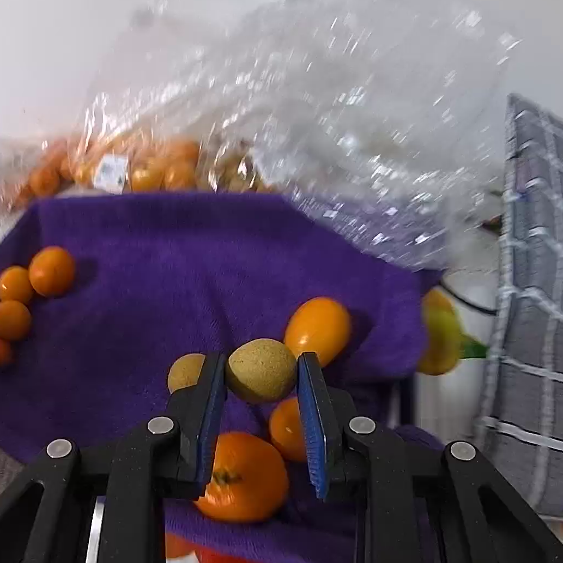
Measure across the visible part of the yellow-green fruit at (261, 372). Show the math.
Actual size ≈ 2.2 cm
Edges: (261, 338), (261, 403)
Apparent size = 403 − 338 = 65 px
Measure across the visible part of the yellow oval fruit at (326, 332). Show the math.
Actual size ≈ 3.2 cm
Edges: (290, 319), (348, 340)
Apparent size = √((348 − 290)² + (340 − 319)²) = 62 px
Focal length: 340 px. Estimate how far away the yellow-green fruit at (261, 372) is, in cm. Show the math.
Depth = focal length × actual size / apparent size = 340 × 2.2 / 65 = 11.5 cm
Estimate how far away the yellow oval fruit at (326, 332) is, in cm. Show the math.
Depth = focal length × actual size / apparent size = 340 × 3.2 / 62 = 17.5 cm
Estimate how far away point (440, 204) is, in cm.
18.7
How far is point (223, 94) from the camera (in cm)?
28.9
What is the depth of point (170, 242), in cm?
25.5
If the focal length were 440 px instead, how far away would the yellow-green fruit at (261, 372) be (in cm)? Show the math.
Depth = focal length × actual size / apparent size = 440 × 2.2 / 65 = 14.9 cm
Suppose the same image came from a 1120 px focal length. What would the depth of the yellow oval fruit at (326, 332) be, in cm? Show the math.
Depth = focal length × actual size / apparent size = 1120 × 3.2 / 62 = 57.8 cm
